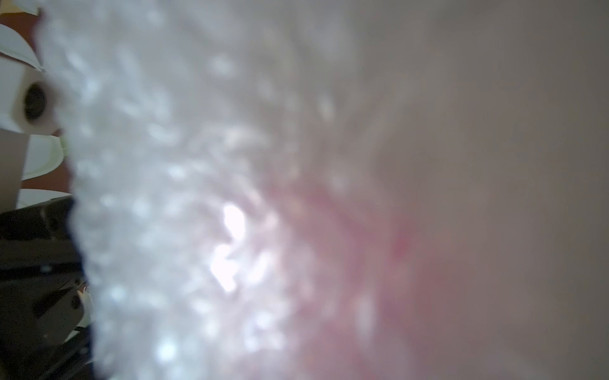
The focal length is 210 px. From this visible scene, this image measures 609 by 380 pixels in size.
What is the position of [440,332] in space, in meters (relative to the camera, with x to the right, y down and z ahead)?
(0.056, 0.054, 0.087)

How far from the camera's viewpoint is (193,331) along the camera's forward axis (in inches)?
3.02

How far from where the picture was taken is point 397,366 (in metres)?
0.084

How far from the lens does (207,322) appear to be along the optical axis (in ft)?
0.289

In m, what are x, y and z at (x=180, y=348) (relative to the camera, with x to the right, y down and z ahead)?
(-0.040, 0.049, 0.070)

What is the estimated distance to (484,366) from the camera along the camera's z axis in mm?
82

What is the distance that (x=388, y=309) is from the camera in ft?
0.311

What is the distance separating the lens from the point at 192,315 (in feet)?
0.350

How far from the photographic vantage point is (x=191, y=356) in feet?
0.278

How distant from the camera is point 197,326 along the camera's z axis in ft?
0.264

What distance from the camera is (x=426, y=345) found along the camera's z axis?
2.82 inches

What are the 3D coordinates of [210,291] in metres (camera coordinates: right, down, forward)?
(-0.046, 0.048, 0.107)
